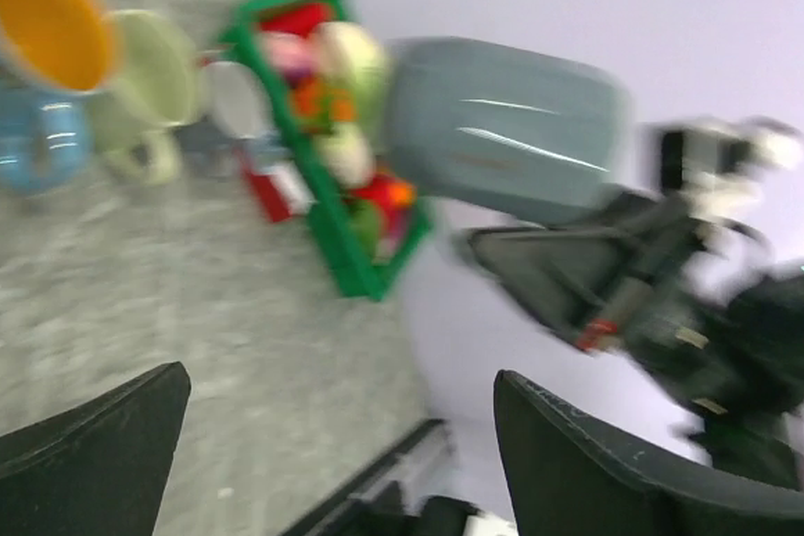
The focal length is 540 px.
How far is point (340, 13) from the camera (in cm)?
72.2
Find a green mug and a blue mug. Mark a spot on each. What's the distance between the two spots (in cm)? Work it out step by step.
Green mug: at (154, 89), depth ≈ 44.8 cm
Blue mug: at (33, 122), depth ≈ 33.0 cm
Difference across the image ≈ 7.5 cm
Depth difference = 44.8 − 33.0 = 11.8 cm
Total distance = √(difference across the image² + depth difference²) = √(7.5² + 11.8²) = 14.0 cm
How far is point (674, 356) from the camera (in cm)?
32.2
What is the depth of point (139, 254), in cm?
47.4
